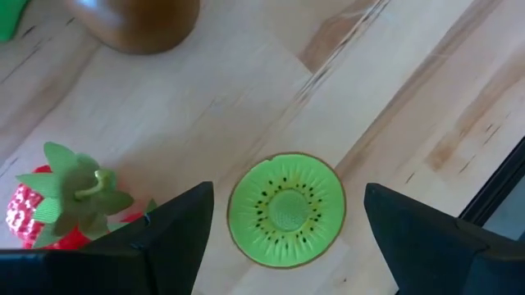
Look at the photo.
<question>Could you work out the 3D offset from the gripper's fingertips to the whole kiwi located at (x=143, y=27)? Three numbers please, in centimetres, along the camera axes: x forward, y left, z up.</question>
<answer>(-1.3, 5.5, 6.4)</answer>
